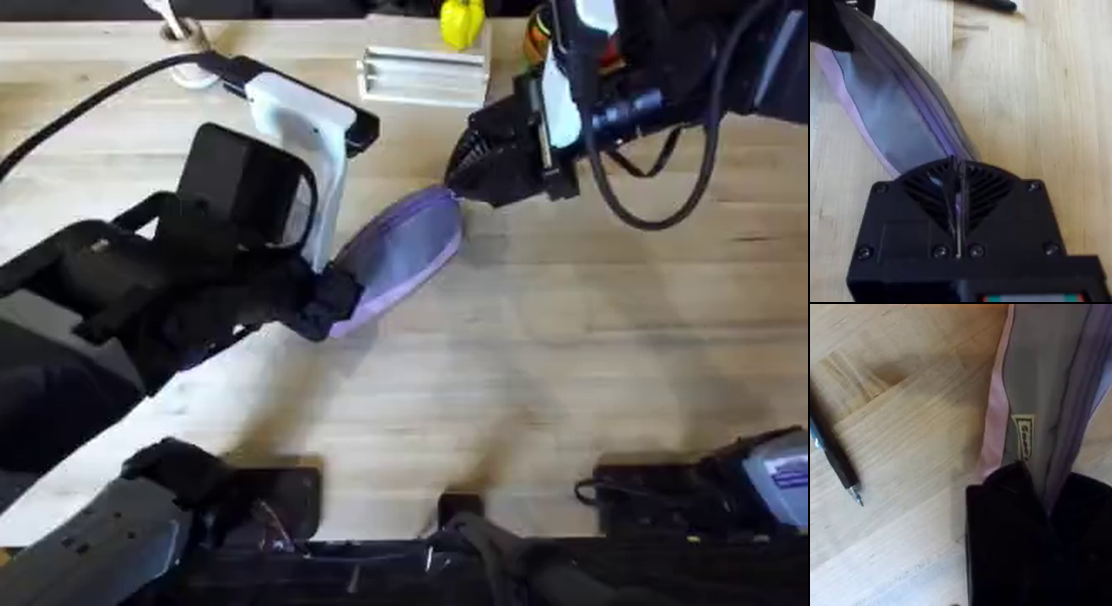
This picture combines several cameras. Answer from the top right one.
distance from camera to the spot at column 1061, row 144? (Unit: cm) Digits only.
36.4
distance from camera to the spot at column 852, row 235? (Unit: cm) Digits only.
29.7
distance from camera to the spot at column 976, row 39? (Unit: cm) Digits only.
37.9
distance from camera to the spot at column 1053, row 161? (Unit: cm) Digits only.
35.7
